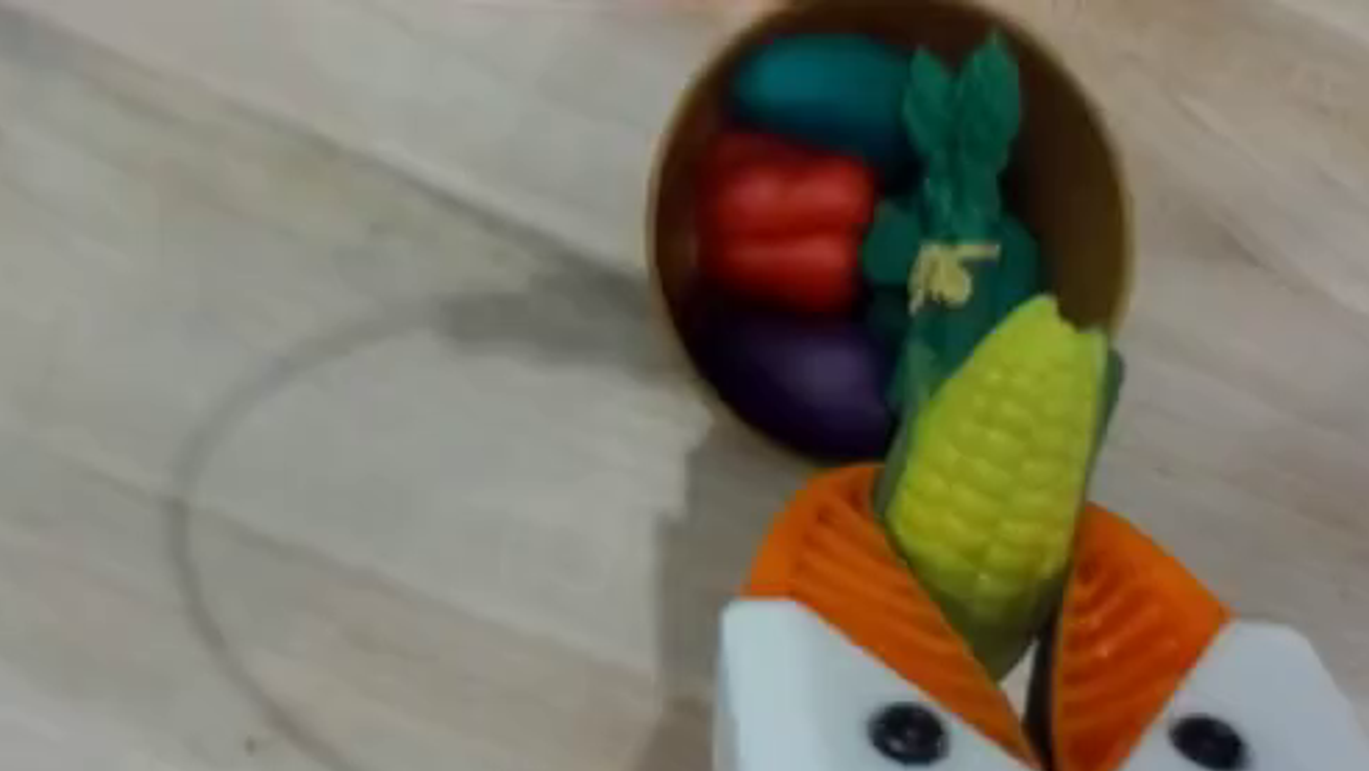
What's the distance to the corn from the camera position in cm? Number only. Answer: 16.5
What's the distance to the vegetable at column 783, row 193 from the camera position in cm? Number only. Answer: 32.9
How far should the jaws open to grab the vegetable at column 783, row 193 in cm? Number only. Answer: 5.3
